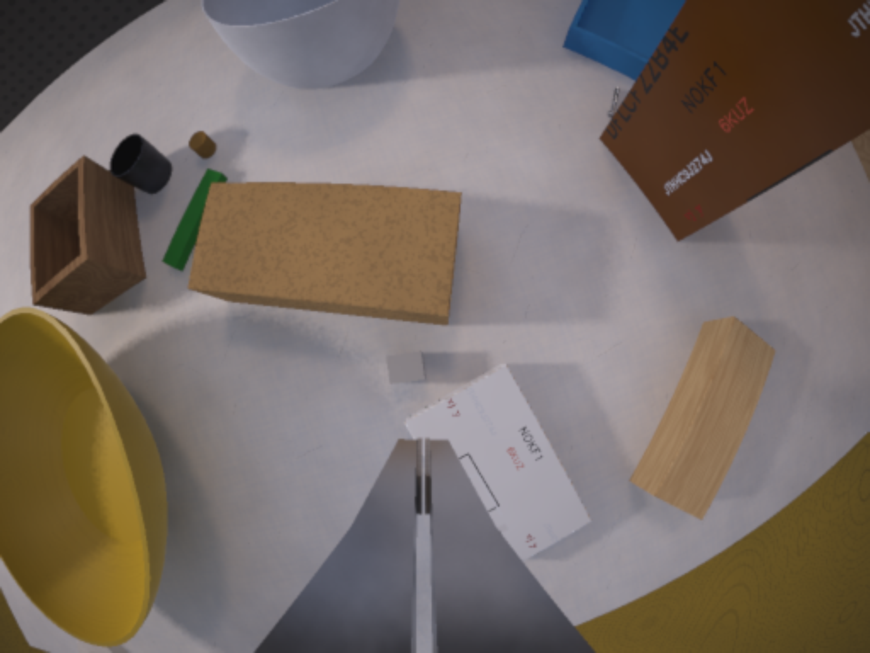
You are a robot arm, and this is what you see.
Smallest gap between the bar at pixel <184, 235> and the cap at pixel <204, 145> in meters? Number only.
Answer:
0.018
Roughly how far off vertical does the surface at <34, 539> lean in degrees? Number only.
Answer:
31
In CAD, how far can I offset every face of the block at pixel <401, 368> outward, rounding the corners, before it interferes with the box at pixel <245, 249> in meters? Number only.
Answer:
0.019
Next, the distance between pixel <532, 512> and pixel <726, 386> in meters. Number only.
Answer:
0.148
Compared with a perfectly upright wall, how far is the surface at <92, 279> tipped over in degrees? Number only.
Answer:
0
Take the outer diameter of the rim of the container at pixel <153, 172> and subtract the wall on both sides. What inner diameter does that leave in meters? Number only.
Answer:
0.036
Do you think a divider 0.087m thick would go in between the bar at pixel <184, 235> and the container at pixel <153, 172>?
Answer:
no
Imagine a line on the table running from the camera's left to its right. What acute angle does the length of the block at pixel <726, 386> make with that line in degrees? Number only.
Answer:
60
